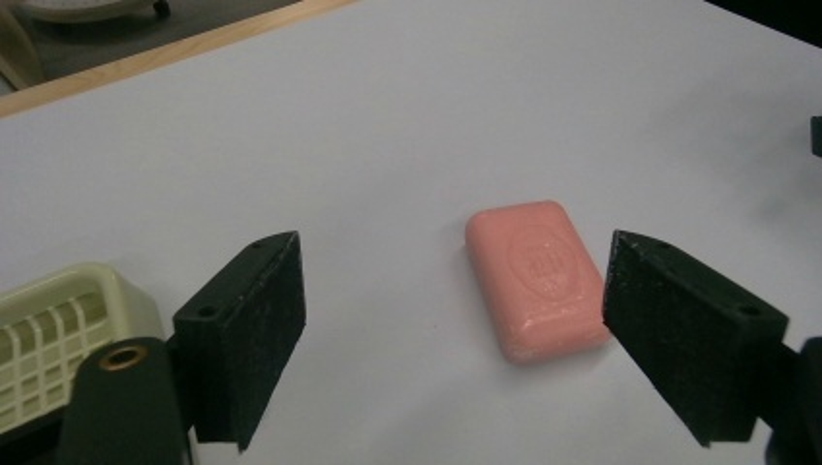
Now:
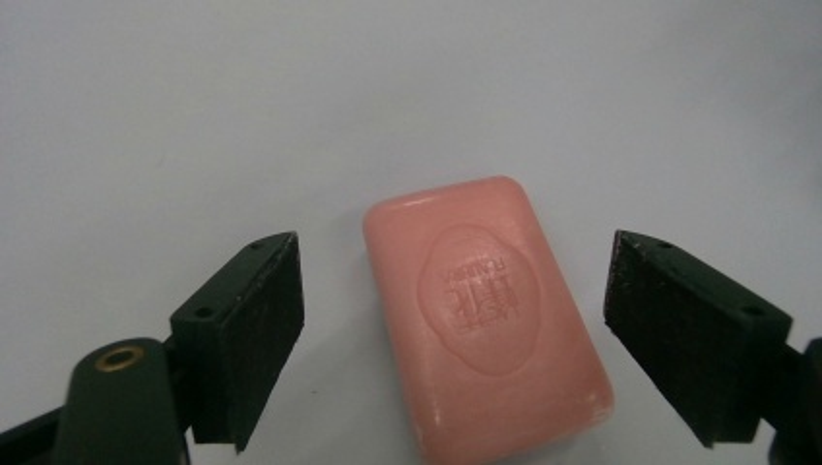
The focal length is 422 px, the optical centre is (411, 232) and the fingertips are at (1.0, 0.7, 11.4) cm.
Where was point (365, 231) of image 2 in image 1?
[467, 230]
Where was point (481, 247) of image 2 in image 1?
[543, 237]
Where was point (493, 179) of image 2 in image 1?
[546, 201]
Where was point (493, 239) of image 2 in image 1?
[549, 233]
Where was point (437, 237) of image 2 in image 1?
[516, 230]
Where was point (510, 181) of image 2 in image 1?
[557, 203]
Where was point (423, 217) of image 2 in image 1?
[507, 220]
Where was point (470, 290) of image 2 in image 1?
[537, 258]
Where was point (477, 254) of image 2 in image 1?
[541, 240]
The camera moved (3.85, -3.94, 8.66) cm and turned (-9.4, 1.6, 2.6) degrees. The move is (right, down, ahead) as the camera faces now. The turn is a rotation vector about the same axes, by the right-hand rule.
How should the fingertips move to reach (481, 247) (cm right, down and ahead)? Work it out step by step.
Match in image 1: (543, 237)
Lens distortion: small
Corrected for the turn = (543, 237) rotated by (9.4, -1.6, -2.6) degrees = (530, 162)
Disparity in y = 162 - 247 = -85 px
Pixels from centre = 162 - 232 = -70 px
Depth = (focal length * move down - pixels from centre * move ahead) / disparity = (422 * (-3.94) - (-70) * 8.66) / (-85) = (-1662.68 - (-606.2)) / (-85) = -1056.48 / (-85) = 12.4 cm
Right of the camera = (x - centre x) * depth / focal length = (481 - 411) * 12.4 / 422 = 2.1 cm
Down from the camera = (y - centre y) * depth / focal length = (247 - 232) * 12.4 / 422 = 0.4 cm
Offset = (right, down, depth) - fingertips = (2.1, 0.4, 12.4) - (1.0, 0.7, 11.4) = (1.1, -0.3, 1.0) cm
Would the fingertips close on that exact spot? maybe
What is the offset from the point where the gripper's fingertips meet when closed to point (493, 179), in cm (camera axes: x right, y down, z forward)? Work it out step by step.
Match in image 1: (546, 201)
Lens distortion: small
Corrected for the turn = (546, 201) rotated by (9.4, -1.6, -2.6) degrees = (533, 124)
Disparity in y = 124 - 179 = -55 px
Pixels from centre = 124 - 232 = -108 px
Depth = (focal length * move down - pixels from centre * move ahead) / disparity = (422 * (-3.94) - (-108) * 8.66) / (-55) = (-1662.68 - (-935.28)) / (-55) = -727.4 / (-55) = 13.2 cm
Right of the camera = (x - centre x) * depth / focal length = (493 - 411) * 13.2 / 422 = 2.6 cm
Down from the camera = (y - centre y) * depth / focal length = (179 - 232) * 13.2 / 422 = -1.7 cm
Offset = (right, down, depth) - fingertips = (2.6, -1.7, 13.2) - (1.0, 0.7, 11.4) = (1.6, -2.4, 1.8) cm
Would the fingertips close on that exact spot? no
